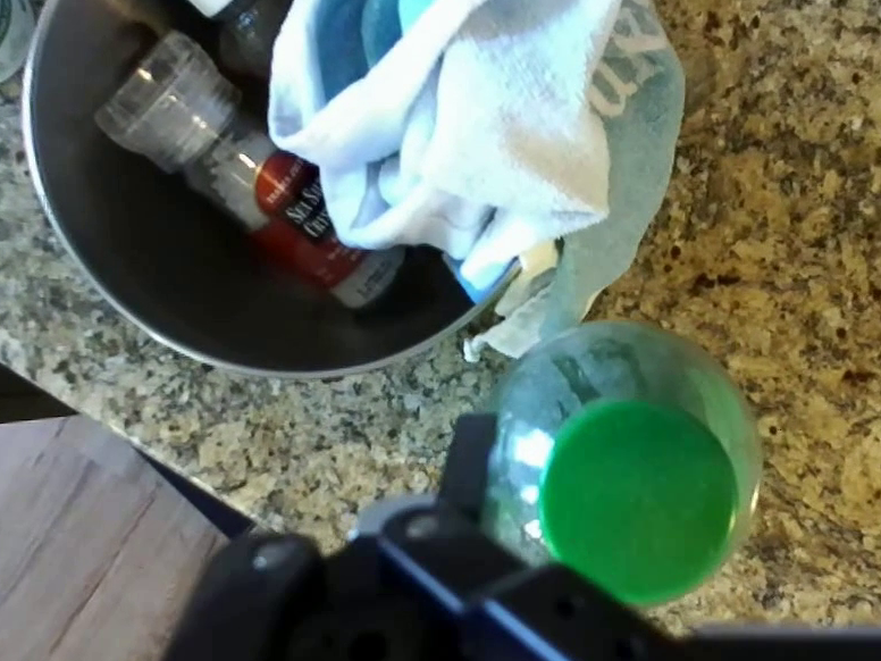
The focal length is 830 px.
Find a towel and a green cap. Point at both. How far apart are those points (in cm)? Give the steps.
Towel: pixel (479, 73), depth ~ 26.0 cm
Green cap: pixel (640, 493), depth ~ 16.7 cm
Offset across the image ~ 12.2 cm
Depth offset = 26.0 - 16.7 = 9.3 cm
Distance = sqrt(offset across the image**2 + depth offset**2) = sqrt(12.2**2 + 9.3**2) = 15.3 cm
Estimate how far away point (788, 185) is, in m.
0.430
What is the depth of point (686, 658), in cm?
8.2
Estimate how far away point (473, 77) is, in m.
0.260
